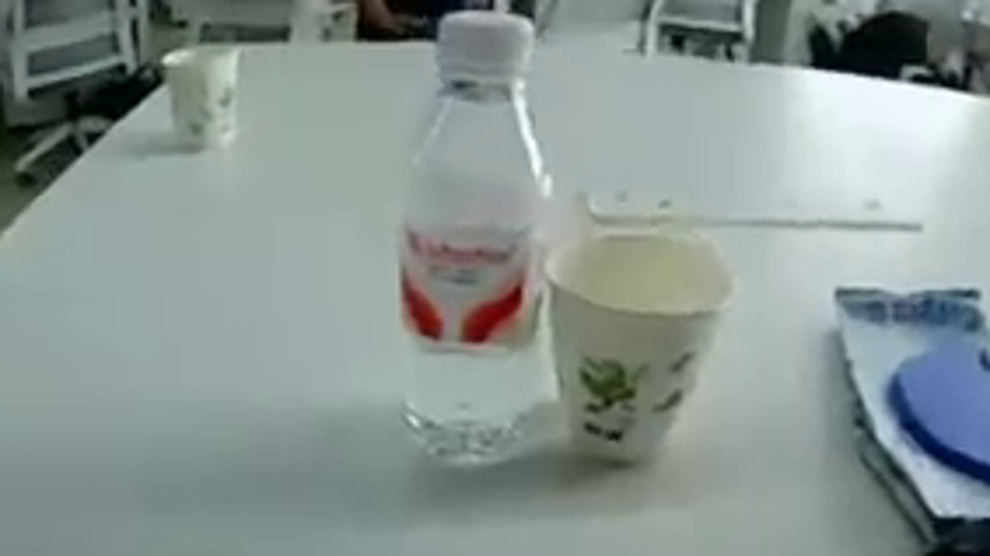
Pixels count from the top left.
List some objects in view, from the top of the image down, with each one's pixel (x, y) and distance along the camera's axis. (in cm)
- white paper cup: [201, 82], 54.8 cm
- clear plastic water bottle: [470, 253], 25.0 cm
- white paper cup: [634, 316], 27.0 cm

